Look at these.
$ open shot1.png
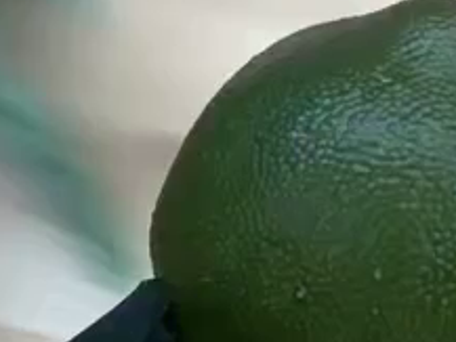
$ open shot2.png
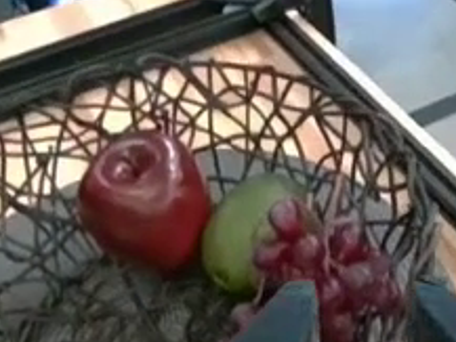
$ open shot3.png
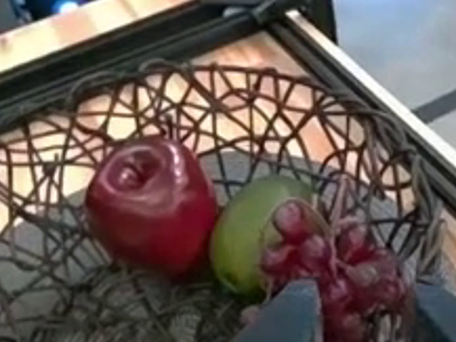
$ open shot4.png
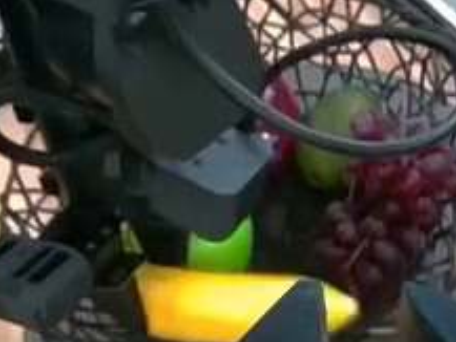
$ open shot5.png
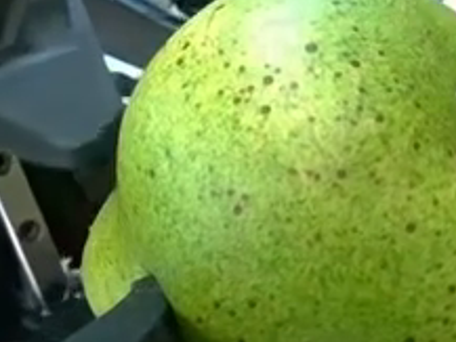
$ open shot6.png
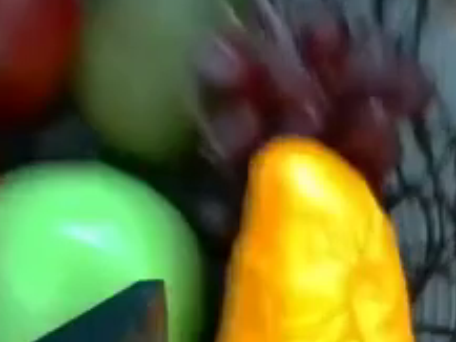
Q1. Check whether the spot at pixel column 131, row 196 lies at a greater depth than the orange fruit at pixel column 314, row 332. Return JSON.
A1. {"value": true}

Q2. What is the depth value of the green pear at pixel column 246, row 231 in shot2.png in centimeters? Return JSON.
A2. {"value_cm": 39.6}

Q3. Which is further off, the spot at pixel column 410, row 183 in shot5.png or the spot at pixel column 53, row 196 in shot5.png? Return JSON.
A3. {"value": "spot at pixel column 53, row 196 in shot5.png"}

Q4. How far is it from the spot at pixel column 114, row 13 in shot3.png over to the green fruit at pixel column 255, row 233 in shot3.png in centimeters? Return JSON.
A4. {"value_cm": 47.2}

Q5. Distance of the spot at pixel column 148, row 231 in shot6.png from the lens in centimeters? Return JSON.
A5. {"value_cm": 20.4}

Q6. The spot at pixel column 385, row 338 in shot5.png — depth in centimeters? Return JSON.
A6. {"value_cm": 8.6}

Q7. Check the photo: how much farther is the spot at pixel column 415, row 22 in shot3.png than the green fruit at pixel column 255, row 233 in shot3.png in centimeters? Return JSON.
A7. {"value_cm": 181.2}

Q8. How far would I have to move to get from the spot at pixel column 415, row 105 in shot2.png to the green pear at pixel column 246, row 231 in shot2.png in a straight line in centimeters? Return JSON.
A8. {"value_cm": 160.4}

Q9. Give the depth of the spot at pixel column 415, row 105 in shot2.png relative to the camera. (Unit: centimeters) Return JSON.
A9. {"value_cm": 189.7}

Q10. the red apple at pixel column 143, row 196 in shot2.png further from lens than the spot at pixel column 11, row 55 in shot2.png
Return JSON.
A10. {"value": false}

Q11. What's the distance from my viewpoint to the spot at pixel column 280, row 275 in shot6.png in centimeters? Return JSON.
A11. {"value_cm": 18.1}

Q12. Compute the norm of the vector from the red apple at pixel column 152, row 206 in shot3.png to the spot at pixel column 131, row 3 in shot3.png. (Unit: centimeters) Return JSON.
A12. {"value_cm": 45.4}

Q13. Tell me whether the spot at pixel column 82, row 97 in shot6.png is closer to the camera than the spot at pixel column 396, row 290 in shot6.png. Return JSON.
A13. {"value": false}

